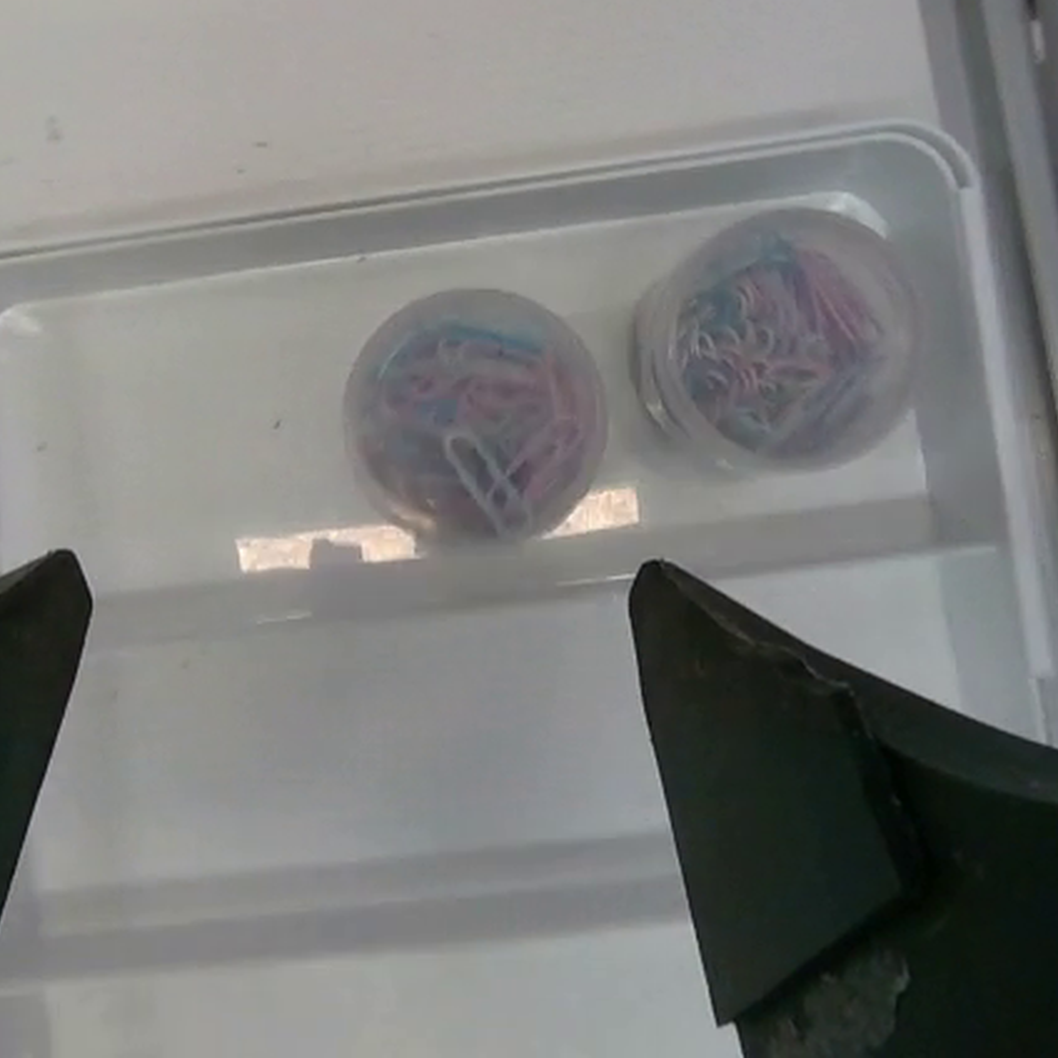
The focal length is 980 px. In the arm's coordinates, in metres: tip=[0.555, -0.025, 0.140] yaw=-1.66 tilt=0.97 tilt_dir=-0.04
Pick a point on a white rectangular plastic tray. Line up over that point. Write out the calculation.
White rectangular plastic tray: pixel (350, 819)
Where the gripper would land: (412, 570)
Error right in the image ≈ -0.017 m
Error up in the image ≈ -0.069 m
Image right, in the arm's axes = (cos(yaw), sin(yaw)) = (cos(-1.66), sin(-1.66)) = (-0.089, -0.996)
Image up, in the arm's axes = (-sin(yaw), cos(yaw)) = (0.996, -0.089)
Move = error right × image right + error up × image up = -0.017 × (-0.089, -0.996) + (-0.069) × (0.996, -0.089) = (-0.067, 0.023) m
New position = tip + move = (0.555, -0.025) + (-0.067, 0.023) = (0.488, -0.002) m
Distance to move = √((-0.067)² + 0.023²) = 0.071 m
Lined up before the move (within 0.02 m)? 0.071 ≥ 0.02, so no
